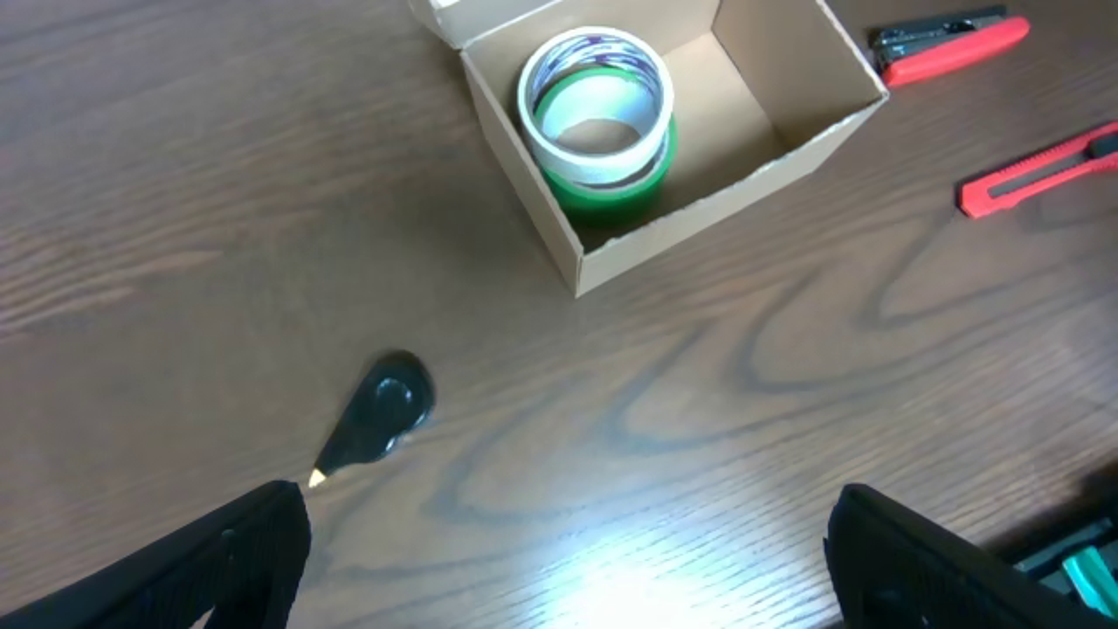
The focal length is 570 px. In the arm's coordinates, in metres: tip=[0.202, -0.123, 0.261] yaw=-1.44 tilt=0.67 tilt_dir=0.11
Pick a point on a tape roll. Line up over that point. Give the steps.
Tape roll: at (587, 46)
Where the gripper would land: (554, 458)
Gap right in the image ≈ 0.017 m
Gap up in the image ≈ 0.240 m
Image right, in the arm's axes = (cos(yaw), sin(yaw)) = (cos(-1.44), sin(-1.44)) = (0.130, -0.991)
Image up, in the arm's axes = (-sin(yaw), cos(yaw)) = (0.991, 0.130)
Move = gap right × image right + gap up × image up = 0.017 × (0.130, -0.991) + 0.240 × (0.991, 0.130) = (0.240, 0.014) m
Target = tip + move = (0.202, -0.123) + (0.240, 0.014) = (0.442, -0.109) m
Length of the move = √(0.240² + 0.014²) = 0.240 m
Lined up to begin with (within 0.02 m)? 0.240 ≥ 0.02, so no
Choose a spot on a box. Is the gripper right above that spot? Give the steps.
Box: at (778, 84)
Where the gripper would land: (554, 458)
Gap right in the image ≈ 0.147 m
Gap up in the image ≈ 0.244 m
Image right, in the arm's axes = (cos(yaw), sin(yaw)) = (cos(-1.44), sin(-1.44)) = (0.130, -0.991)
Image up, in the arm's axes = (-sin(yaw), cos(yaw)) = (0.991, 0.130)
Move = gap right × image right + gap up × image up = 0.147 × (0.130, -0.991) + 0.244 × (0.991, 0.130) = (0.261, -0.114) m
Target = tip + move = (0.202, -0.123) + (0.261, -0.114) = (0.463, -0.237) m
Length of the move = √(0.261² + (-0.114)²) = 0.285 m
Lined up (within 0.02 m)? 0.285 ≥ 0.02, so no
